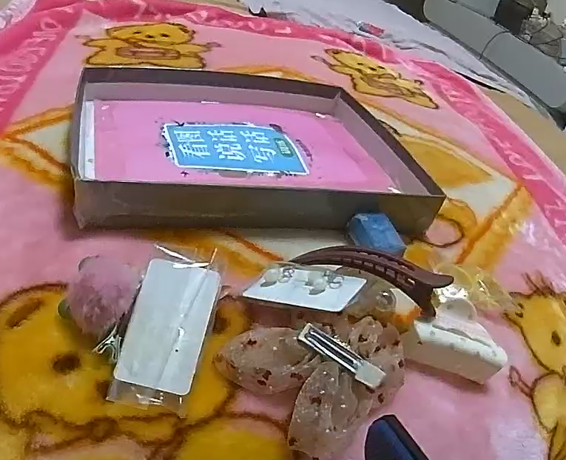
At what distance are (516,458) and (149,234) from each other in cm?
29.5

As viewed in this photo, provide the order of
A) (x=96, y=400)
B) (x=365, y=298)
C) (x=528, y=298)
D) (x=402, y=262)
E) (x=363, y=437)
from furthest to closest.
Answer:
1. (x=528, y=298)
2. (x=402, y=262)
3. (x=365, y=298)
4. (x=363, y=437)
5. (x=96, y=400)

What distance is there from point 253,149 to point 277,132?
0.190 ft

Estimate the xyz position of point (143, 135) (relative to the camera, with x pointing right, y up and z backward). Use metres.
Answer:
(-0.124, 0.089, -0.401)

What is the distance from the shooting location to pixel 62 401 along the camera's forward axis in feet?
0.614

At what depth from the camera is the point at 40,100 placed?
42.6 cm

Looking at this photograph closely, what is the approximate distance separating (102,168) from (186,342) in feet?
0.636

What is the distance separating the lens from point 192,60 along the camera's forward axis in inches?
23.19

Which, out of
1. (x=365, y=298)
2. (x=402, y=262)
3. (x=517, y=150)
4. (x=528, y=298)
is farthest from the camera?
(x=517, y=150)

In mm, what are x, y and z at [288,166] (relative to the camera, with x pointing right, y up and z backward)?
(6, 59, -419)

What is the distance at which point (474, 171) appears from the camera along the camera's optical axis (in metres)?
0.558

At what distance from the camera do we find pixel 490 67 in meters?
1.934

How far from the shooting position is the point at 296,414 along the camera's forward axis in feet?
0.667

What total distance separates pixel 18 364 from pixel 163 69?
35.9cm

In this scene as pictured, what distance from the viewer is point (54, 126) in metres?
0.391

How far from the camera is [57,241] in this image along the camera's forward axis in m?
0.275

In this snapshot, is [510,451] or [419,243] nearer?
[510,451]

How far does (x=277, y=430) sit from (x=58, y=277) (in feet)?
0.513

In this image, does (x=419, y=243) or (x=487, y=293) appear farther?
(x=419, y=243)

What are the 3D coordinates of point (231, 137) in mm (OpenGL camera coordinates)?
(-47, 89, -431)

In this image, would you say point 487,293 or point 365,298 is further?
point 487,293

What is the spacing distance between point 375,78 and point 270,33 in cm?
20.2

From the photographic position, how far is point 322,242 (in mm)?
348
